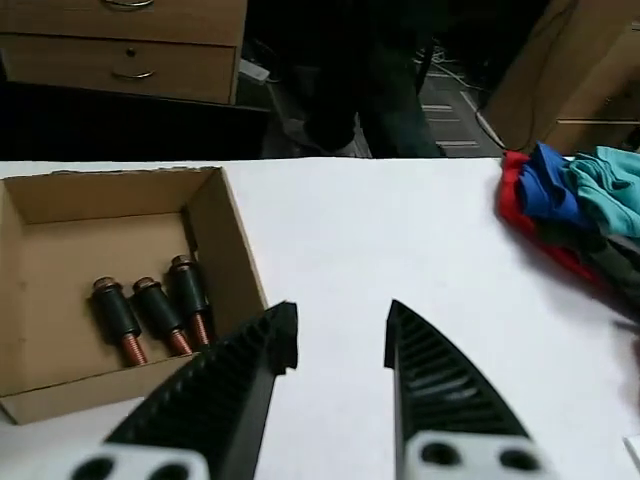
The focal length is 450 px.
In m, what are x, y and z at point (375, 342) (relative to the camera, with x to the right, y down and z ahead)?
(0.045, 0.085, 0.370)

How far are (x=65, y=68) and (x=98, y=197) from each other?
0.936m

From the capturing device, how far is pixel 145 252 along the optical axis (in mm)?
367

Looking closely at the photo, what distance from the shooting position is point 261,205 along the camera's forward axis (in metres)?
0.433

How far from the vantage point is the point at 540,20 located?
69.41 inches

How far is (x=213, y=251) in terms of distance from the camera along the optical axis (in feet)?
1.165

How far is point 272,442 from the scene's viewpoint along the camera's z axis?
0.995 ft

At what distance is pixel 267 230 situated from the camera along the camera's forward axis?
0.416 meters

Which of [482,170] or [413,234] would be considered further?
[482,170]

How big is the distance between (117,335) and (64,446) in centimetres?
7.1

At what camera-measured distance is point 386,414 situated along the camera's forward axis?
33.5 centimetres

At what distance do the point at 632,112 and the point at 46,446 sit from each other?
2196mm

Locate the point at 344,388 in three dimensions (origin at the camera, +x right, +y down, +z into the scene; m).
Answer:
(0.018, 0.112, 0.339)

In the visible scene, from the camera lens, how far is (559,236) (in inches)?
17.62

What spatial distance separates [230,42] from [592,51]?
124.3 centimetres

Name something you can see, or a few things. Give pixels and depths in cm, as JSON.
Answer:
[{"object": "box", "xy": [228, 251], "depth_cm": 34.1}]

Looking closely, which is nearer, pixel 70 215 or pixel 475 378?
pixel 475 378

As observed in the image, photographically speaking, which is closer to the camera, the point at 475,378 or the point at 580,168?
the point at 475,378
